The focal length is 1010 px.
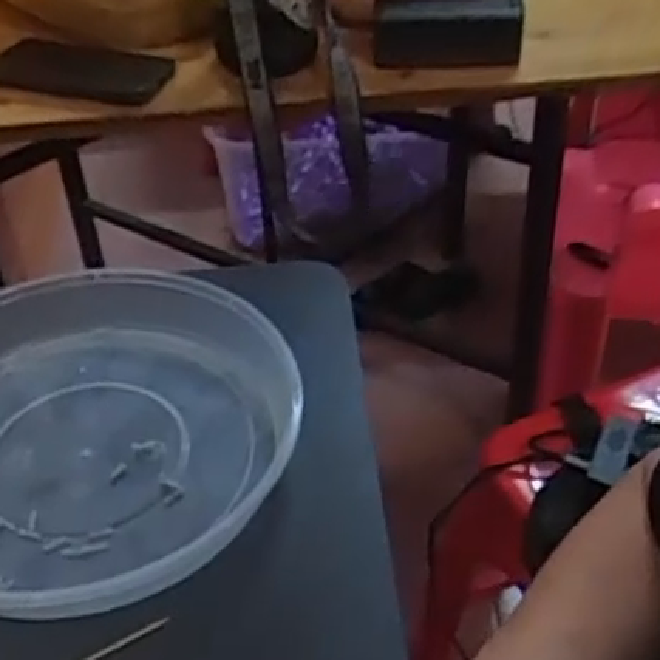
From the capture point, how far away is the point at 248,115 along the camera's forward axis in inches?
35.57

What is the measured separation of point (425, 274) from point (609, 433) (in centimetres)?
111.5

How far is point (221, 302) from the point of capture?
1.965 feet

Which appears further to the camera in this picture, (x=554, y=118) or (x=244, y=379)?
(x=554, y=118)

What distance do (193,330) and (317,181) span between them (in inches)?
55.51

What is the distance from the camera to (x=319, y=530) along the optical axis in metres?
0.652

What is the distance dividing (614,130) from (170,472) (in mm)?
1225

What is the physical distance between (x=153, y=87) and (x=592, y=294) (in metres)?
0.654

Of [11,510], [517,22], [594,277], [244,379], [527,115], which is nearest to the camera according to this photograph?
[11,510]

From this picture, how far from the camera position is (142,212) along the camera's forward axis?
213.9 centimetres

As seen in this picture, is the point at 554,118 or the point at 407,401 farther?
the point at 407,401

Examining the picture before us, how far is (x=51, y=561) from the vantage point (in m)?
0.493

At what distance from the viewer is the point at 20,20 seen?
1007 mm

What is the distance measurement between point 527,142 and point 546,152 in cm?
4.3

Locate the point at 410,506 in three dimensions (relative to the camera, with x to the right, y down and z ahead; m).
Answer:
(0.121, 0.265, 1.512)

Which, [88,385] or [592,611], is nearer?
[592,611]

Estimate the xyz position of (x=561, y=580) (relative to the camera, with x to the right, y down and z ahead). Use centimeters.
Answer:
(10.1, 10.9, 44.0)

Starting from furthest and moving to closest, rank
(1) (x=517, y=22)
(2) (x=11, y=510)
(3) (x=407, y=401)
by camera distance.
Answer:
(3) (x=407, y=401)
(1) (x=517, y=22)
(2) (x=11, y=510)

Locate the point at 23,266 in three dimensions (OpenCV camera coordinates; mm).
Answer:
(-555, -115, 1815)

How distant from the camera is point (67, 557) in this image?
0.495 m

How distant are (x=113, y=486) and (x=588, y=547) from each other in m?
0.243

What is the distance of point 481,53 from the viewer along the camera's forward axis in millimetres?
909

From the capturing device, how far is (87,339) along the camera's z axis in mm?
620
